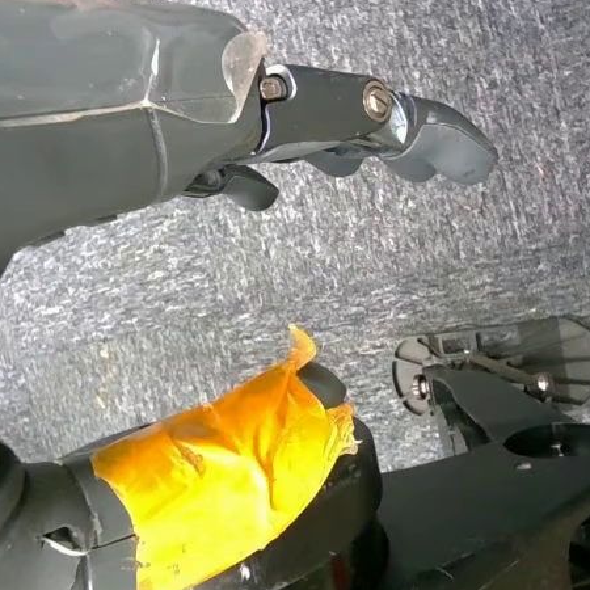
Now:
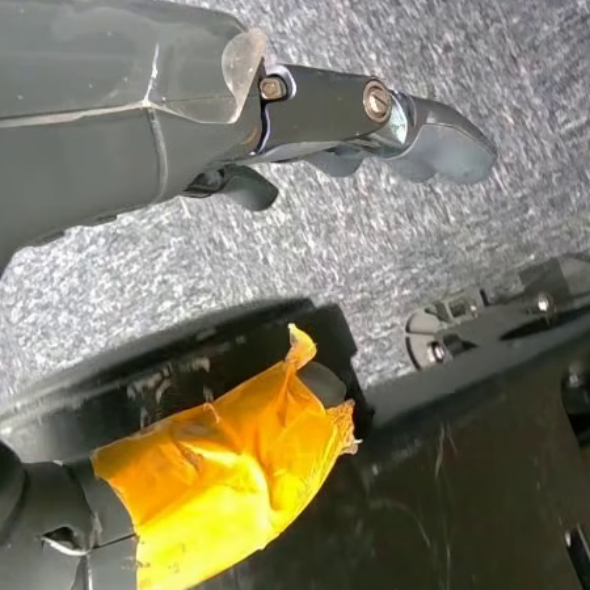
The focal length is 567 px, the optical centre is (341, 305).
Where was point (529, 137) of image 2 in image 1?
[555, 192]
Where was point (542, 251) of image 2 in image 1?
[544, 306]
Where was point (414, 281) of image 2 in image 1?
[412, 307]
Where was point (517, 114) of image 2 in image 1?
[548, 167]
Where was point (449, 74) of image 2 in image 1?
[489, 111]
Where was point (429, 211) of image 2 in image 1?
[441, 243]
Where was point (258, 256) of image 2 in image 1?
[261, 247]
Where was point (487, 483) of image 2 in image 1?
out of view
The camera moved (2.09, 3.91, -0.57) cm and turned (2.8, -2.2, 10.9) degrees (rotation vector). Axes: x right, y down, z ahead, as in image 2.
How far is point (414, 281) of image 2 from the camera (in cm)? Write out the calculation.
Same point in image 1: (412, 307)
Lens distortion: small
Without the rotation = (412, 307) rotated by (-2.8, 2.2, -10.9) degrees = (436, 319)
Parallax in y = 319 − 281 = 38 px
Pixels from centre = 319 − 305 = 14 px
Depth = (focal length × move down − pixels from centre × move ahead) ÷ parallax = (567 × 3.91 − 14 × (-0.57)) ÷ 38 = (2216.97 − (-7.98)) ÷ 38 = 2224.95 ÷ 38 = 58.6 cm
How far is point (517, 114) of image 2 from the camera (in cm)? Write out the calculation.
Same point in image 1: (548, 167)
Lens distortion: small
Without the rotation = (548, 167) rotated by (-2.8, 2.2, -10.9) degrees = (543, 156)
Parallax in y = 156 − 114 = 42 px
Pixels from centre = 156 − 305 = -149 px
Depth = (focal length × move down − pixels from centre × move ahead) ÷ parallax = (567 × 3.91 − (-149) × (-0.57)) ÷ 42 = (2216.97 − 84.93) ÷ 42 = 2132.04 ÷ 42 = 50.8 cm
